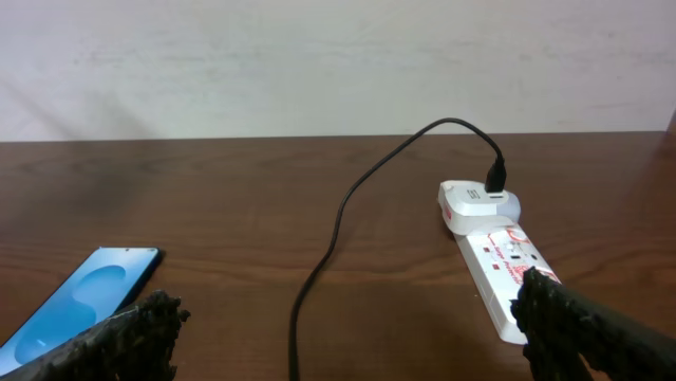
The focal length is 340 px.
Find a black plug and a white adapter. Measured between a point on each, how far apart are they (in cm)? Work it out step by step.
Black plug: pixel (496, 178), depth ≈ 32.9 cm
White adapter: pixel (480, 213), depth ≈ 32.2 cm
Difference across the image ≈ 3.9 cm
Depth difference = 32.9 − 32.2 = 0.7 cm
Distance = √(difference across the image² + depth difference²) = √(3.9² + 0.7²) = 4.0 cm
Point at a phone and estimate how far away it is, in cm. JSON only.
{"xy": [101, 287], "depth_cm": 31.0}
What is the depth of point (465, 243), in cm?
33.8
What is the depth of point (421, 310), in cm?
29.0
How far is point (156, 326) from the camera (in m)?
0.085
